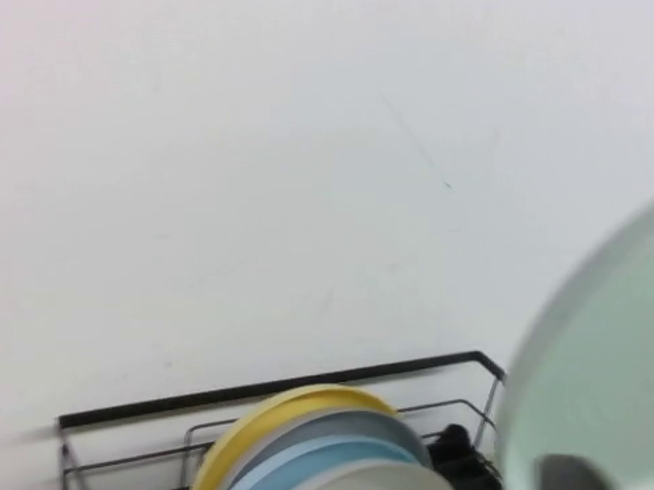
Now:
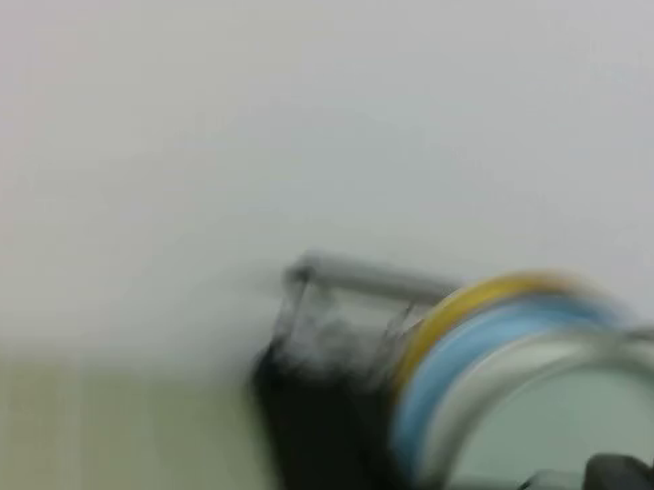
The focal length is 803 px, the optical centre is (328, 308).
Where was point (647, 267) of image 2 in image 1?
[422, 294]
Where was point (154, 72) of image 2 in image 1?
out of view
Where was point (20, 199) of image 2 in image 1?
out of view
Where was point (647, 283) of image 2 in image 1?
[426, 307]
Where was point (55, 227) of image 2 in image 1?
out of view
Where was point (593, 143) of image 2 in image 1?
[333, 201]
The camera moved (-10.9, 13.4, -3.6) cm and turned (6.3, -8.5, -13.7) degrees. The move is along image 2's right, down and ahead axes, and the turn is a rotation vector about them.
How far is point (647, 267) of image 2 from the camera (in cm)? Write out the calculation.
Match in image 1: (422, 294)
Lens distortion: small
With the camera's turn undone = (422, 294) rotated by (-6.3, 8.5, 13.7) degrees = (536, 421)
Parallax in y = 421 − 267 = 154 px
Pixels from centre = 421 − 308 = 113 px
Depth = (focal length × move down − pixels from centre × move ahead) ÷ parallax = (803 × 13.4 − 113 × (-3.6)) ÷ 154 = (10760.2 − (-406.8)) ÷ 154 = 11167 ÷ 154 = 72.5 cm
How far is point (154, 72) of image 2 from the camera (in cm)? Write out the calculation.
Match in image 1: out of view, so can't triangulate
Estimated depth ≈ 57.5 cm
